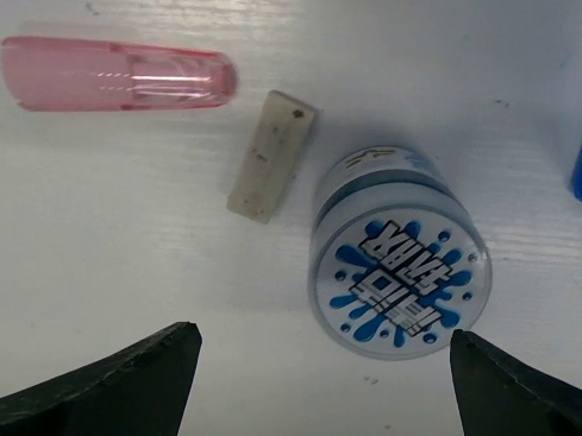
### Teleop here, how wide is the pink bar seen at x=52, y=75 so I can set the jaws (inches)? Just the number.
1.0

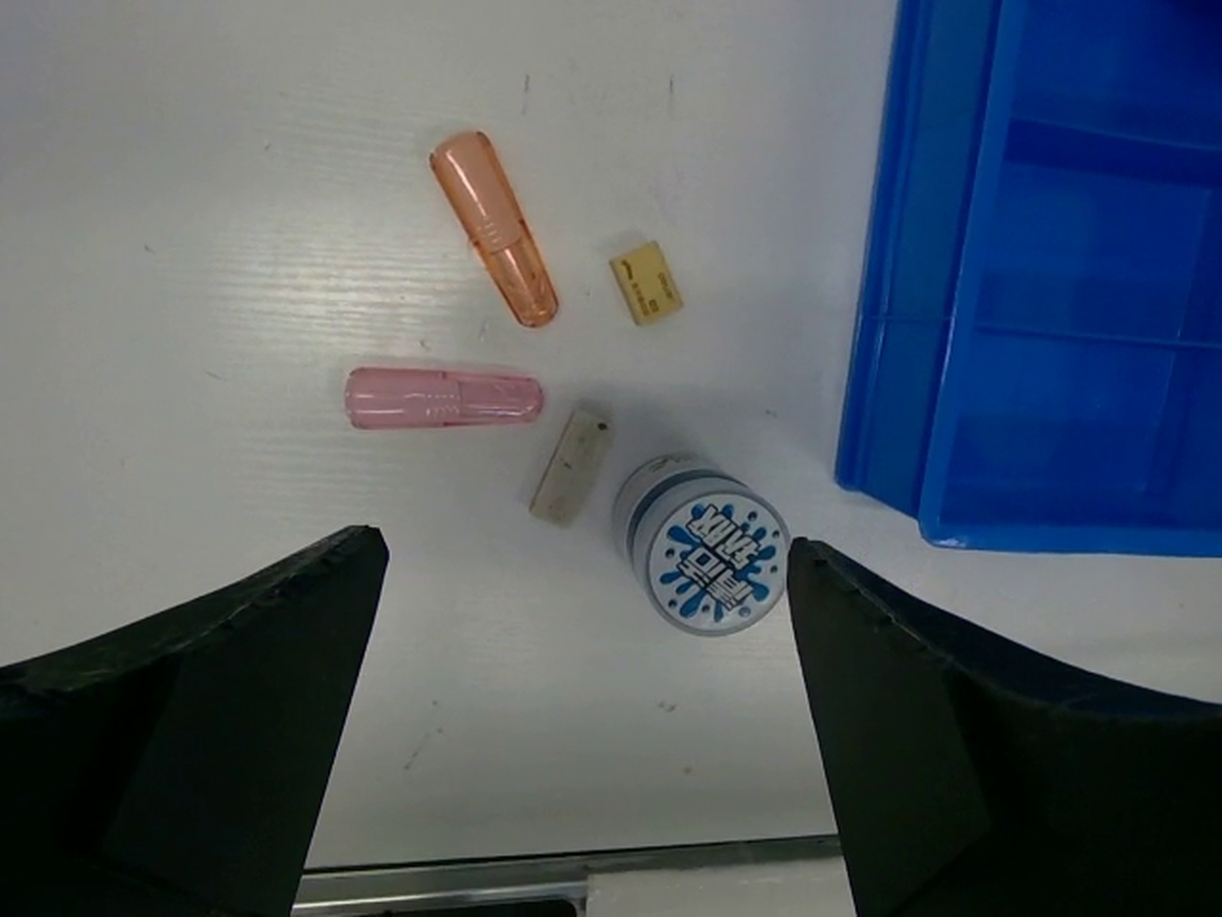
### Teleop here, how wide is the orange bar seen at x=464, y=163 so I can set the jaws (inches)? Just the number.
1.0

